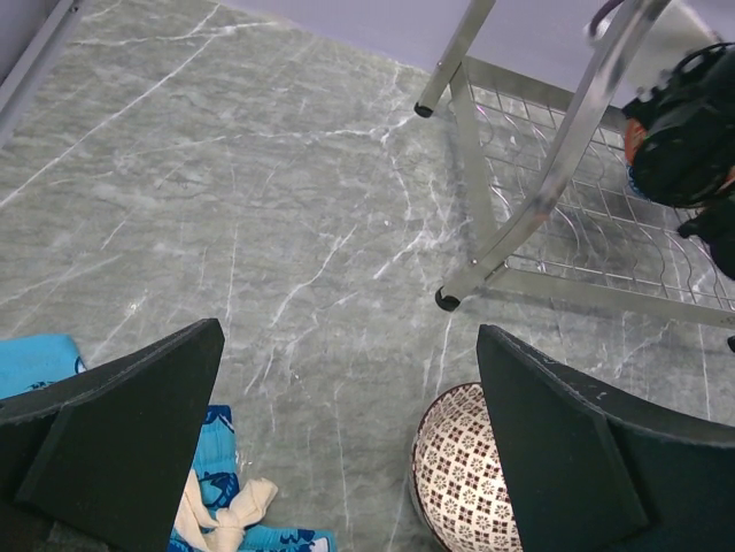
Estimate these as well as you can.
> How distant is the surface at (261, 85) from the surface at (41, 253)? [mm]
That's roughly 275 mm.
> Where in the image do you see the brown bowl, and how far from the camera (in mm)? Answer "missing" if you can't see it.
(459, 484), 323 mm
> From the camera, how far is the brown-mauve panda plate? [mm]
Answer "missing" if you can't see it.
missing
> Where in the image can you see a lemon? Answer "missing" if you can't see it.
missing
